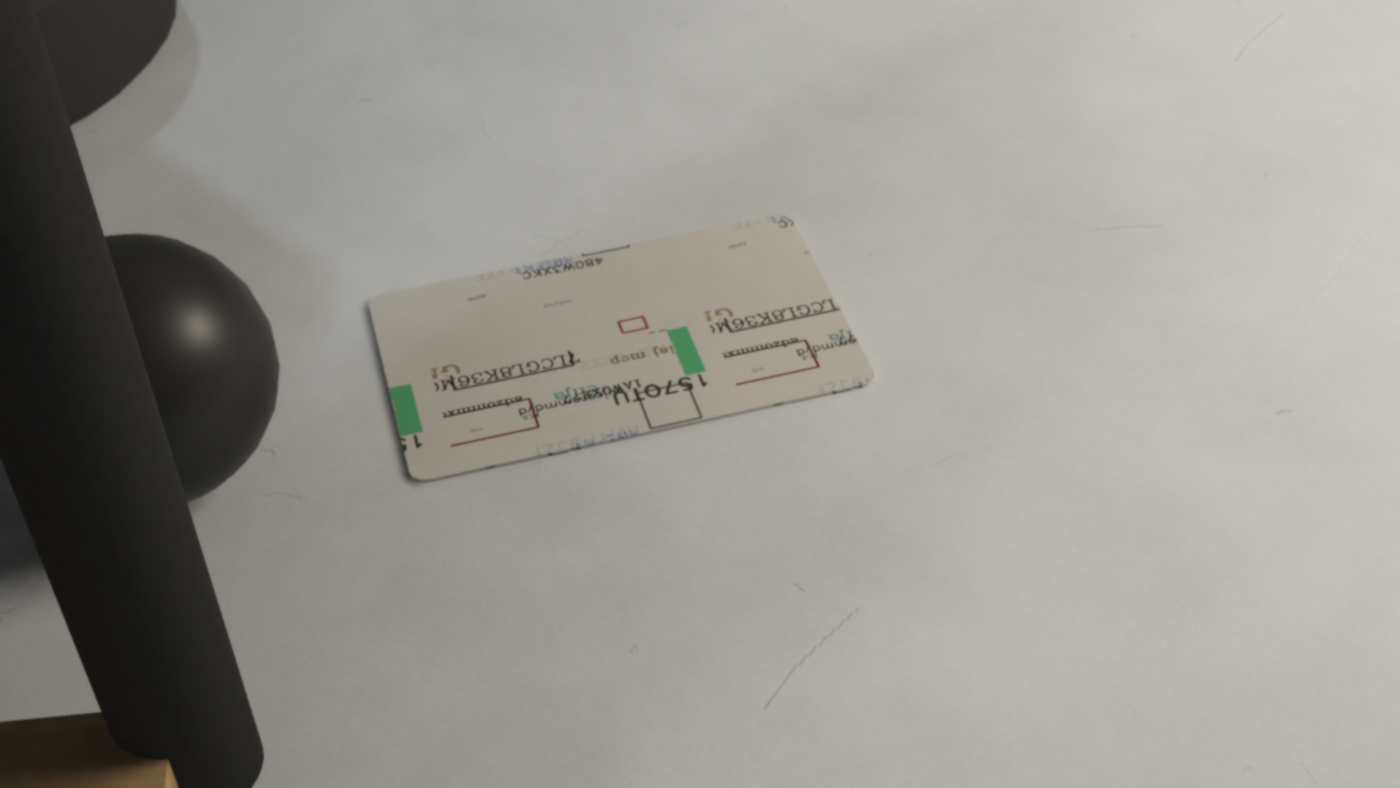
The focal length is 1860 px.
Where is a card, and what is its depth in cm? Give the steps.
Pixel: (610, 346)
Endpoints: (389, 391), (831, 295)
Size in the image = sqrt((831 - 389)^2 + (391 - 295)^2) = 452 px
True size: about 8.6 cm
Distance from the camera = focal length * true size / size in the image = 1860 * 8.6 / 452 = 35.4 cm
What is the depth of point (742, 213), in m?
0.379
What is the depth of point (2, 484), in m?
0.328
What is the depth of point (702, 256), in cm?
36.8
